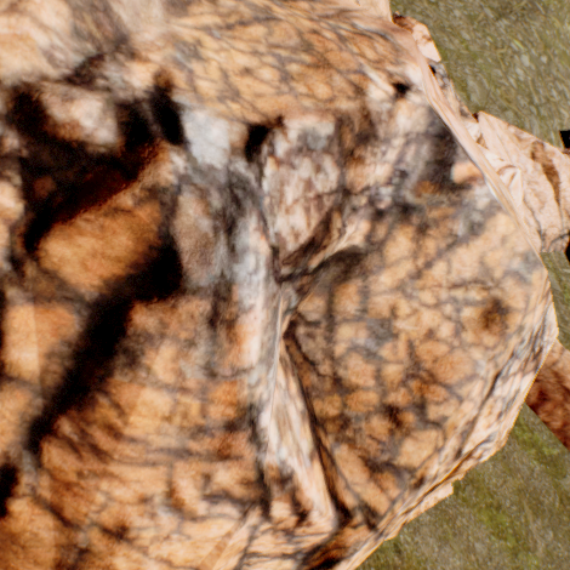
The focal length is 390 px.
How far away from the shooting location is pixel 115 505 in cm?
383

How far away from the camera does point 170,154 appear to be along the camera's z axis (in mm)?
3057

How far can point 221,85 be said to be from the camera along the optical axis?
3.47 m

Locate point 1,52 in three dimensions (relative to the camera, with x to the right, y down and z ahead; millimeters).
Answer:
(-2185, -1794, 2767)

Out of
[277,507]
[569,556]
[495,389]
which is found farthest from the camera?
[569,556]

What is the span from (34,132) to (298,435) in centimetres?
401

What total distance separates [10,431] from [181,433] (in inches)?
61.7

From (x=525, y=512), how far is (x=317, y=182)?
11583 millimetres

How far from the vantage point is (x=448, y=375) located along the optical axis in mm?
5023

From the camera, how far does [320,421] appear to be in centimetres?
496

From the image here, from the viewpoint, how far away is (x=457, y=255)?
15.9 ft

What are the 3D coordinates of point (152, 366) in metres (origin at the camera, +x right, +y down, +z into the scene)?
(-1.10, 0.66, 3.24)

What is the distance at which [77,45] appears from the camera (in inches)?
120

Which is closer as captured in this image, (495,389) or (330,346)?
(330,346)

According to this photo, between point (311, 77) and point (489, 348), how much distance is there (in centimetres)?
391

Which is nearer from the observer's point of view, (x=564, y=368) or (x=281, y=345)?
(x=281, y=345)

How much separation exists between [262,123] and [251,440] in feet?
9.80

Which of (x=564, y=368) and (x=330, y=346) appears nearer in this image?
(x=330, y=346)

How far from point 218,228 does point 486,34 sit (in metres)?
27.5

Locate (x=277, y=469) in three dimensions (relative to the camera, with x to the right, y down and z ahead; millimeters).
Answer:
(-92, 1934, 4319)

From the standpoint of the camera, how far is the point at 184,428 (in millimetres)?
3575

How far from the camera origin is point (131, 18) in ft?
11.0

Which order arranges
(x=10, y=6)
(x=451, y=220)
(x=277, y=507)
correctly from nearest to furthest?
(x=10, y=6) < (x=277, y=507) < (x=451, y=220)
